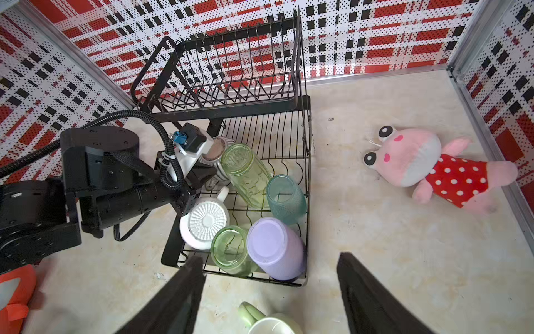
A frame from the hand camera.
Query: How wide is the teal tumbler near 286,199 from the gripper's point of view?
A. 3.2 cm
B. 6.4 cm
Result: B
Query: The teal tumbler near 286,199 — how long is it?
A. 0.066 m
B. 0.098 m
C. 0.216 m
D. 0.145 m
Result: B
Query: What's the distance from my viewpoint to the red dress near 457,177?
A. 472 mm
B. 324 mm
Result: B
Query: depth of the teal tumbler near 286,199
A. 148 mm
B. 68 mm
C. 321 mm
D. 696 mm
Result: C
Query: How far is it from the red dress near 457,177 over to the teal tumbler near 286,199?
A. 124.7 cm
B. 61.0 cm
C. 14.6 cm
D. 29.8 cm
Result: D
